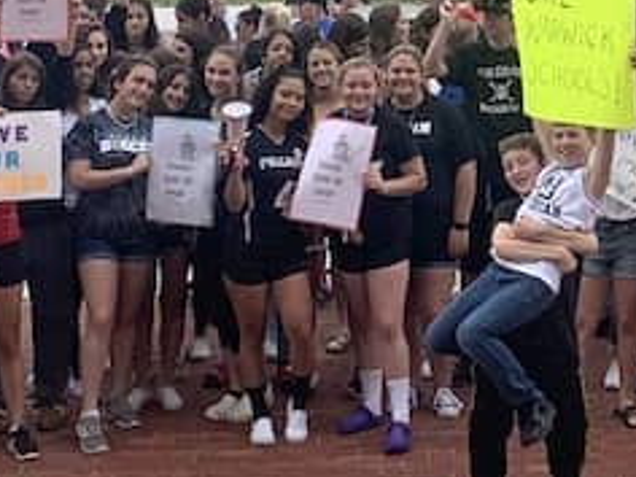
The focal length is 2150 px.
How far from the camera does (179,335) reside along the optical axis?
1124cm

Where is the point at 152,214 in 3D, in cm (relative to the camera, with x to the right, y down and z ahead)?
(-79, -12, 1038)

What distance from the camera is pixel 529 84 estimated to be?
929 centimetres

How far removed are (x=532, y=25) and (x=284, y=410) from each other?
2692 millimetres

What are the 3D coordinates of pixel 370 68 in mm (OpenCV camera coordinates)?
(246, -796, 10095)

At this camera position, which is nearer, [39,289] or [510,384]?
[510,384]

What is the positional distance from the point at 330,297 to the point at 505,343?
5006mm

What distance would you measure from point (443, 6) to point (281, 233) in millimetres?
2282

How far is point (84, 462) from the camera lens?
10212 mm

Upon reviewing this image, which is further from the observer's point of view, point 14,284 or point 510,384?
point 14,284

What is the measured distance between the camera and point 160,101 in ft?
34.4

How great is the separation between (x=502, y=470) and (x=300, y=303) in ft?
6.91

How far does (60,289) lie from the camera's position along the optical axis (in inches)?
417

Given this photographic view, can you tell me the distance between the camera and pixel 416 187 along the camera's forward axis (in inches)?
402

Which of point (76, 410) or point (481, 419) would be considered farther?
point (76, 410)

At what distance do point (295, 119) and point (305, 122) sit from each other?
0.13 metres

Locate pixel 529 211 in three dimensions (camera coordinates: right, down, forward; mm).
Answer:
(864, -110, 8771)

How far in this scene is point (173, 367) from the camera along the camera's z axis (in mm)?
11345

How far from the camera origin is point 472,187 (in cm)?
1060

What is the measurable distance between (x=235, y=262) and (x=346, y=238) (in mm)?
538

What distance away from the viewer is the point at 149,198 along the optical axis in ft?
34.0
